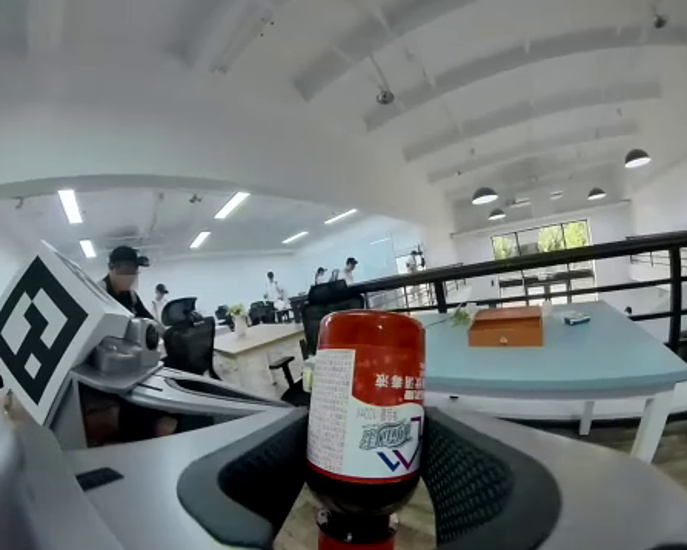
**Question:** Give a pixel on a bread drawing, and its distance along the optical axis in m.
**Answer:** not in this picture

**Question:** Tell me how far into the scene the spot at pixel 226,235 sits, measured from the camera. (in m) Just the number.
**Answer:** 5.68

